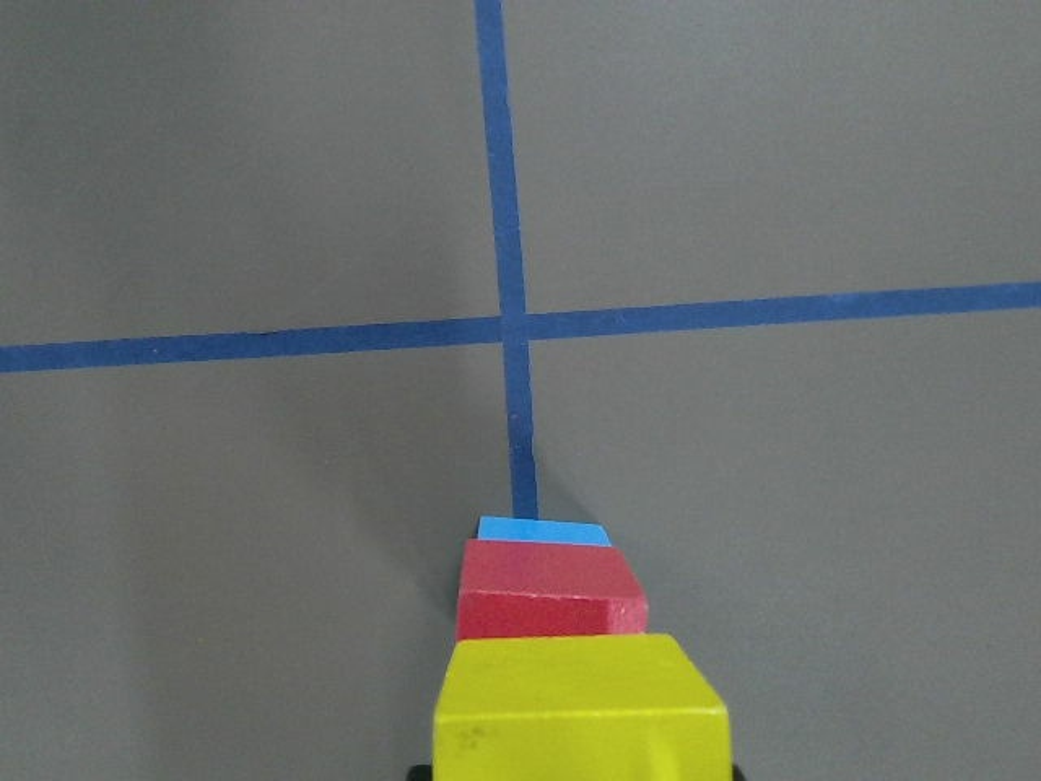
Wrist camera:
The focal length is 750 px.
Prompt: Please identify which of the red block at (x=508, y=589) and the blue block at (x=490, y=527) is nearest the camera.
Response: red block

